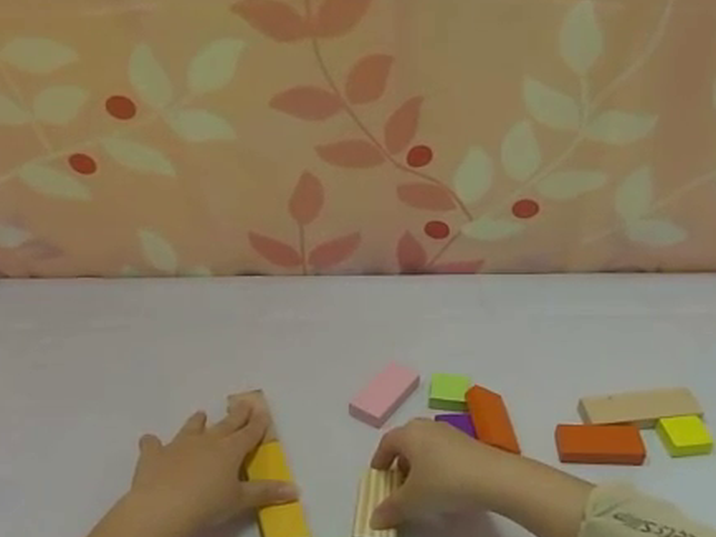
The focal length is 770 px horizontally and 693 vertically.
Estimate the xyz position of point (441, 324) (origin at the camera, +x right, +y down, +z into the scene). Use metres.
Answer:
(0.075, 0.056, 0.700)

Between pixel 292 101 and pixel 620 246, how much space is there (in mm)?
349

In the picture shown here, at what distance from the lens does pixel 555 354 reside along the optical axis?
0.664m

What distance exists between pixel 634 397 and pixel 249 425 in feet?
1.003

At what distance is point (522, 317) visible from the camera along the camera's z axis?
2.328 ft

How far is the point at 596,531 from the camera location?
1.300 feet

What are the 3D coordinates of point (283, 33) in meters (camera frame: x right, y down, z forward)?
(-0.057, -0.201, 0.589)

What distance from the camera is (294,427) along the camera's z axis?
1.943 feet

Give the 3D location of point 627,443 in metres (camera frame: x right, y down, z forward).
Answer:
(0.203, 0.146, 0.588)

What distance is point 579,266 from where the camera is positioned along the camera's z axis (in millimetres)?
762

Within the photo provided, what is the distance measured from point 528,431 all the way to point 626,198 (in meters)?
0.253

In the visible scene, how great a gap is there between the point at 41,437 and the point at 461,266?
0.411 meters

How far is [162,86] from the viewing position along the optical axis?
2.008 ft

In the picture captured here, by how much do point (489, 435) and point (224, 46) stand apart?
0.384 meters

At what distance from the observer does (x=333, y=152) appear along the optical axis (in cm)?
67.0

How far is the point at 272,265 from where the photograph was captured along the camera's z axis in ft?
2.499

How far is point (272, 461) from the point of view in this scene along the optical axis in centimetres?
56.5
